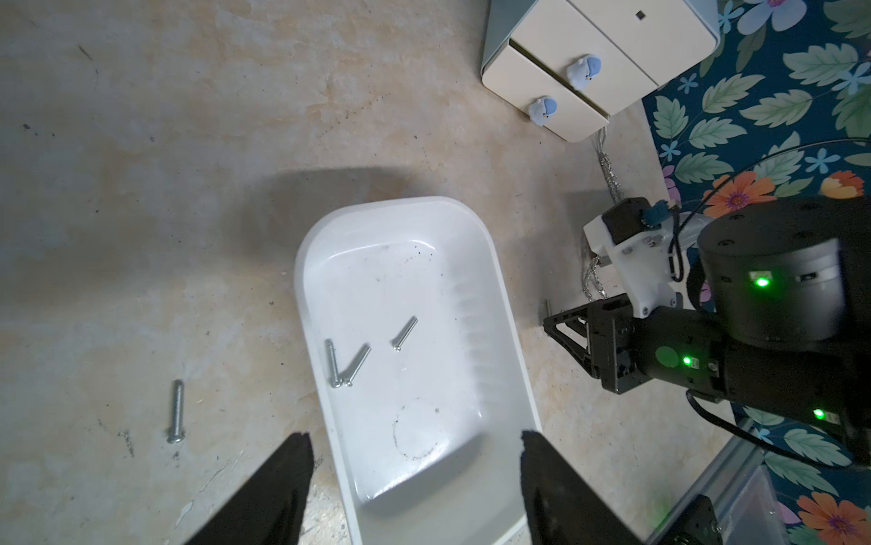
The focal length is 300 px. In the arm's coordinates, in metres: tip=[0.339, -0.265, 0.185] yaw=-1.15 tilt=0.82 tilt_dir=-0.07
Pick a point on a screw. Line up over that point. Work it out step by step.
Screw: pixel (177, 434)
Where the gripper would land: (331, 388)
Error right in the picture ≈ -0.096 m
Error up in the picture ≈ -0.021 m
Picture right, in the arm's axes = (cos(yaw), sin(yaw)) = (cos(-1.15), sin(-1.15)) = (0.408, -0.913)
Picture up, in the arm's axes = (-sin(yaw), cos(yaw)) = (0.913, 0.408)
Move = error right * picture right + error up * picture up = -0.096 * (0.408, -0.913) + (-0.021) * (0.913, 0.408) = (-0.058, 0.079) m
New position = tip + move = (0.339, -0.265) + (-0.058, 0.079) = (0.281, -0.186) m
Distance to move = sqrt((-0.058)^2 + 0.079^2) = 0.098 m
Already lined up (within 0.02 m)? 0.098 >= 0.02, so no
